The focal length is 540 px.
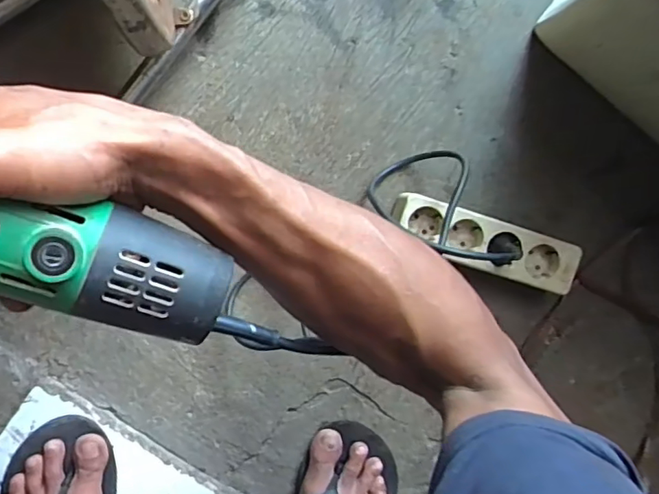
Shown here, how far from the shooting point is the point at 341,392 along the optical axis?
0.614 meters

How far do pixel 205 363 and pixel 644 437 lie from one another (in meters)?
0.550

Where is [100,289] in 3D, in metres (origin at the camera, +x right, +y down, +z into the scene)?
(-0.106, 0.020, 0.248)

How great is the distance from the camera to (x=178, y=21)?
0.502 meters

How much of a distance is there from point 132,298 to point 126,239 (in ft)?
0.092

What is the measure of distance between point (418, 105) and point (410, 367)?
0.347 metres

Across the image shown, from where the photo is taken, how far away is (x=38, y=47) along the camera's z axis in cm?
52.8

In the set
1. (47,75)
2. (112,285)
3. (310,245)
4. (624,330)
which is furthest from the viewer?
(624,330)

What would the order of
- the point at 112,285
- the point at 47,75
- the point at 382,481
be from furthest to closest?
the point at 382,481, the point at 47,75, the point at 112,285

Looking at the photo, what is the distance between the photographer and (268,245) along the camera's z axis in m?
0.287

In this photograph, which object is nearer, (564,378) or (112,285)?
(112,285)

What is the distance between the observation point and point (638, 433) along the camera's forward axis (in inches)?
28.03

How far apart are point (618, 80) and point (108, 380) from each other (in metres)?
0.649

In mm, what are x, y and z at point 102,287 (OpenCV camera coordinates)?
(-105, 19, 248)

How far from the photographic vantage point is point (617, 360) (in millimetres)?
680

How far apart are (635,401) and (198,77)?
2.143 ft

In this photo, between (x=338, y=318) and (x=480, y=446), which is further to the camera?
(x=338, y=318)

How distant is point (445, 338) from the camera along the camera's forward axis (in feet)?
0.997

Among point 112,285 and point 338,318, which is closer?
point 112,285

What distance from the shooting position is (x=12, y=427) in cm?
54.4

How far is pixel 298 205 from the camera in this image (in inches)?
11.16

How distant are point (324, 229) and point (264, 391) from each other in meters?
0.363

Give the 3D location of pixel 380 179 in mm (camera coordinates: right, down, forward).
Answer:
(54, -72, 584)
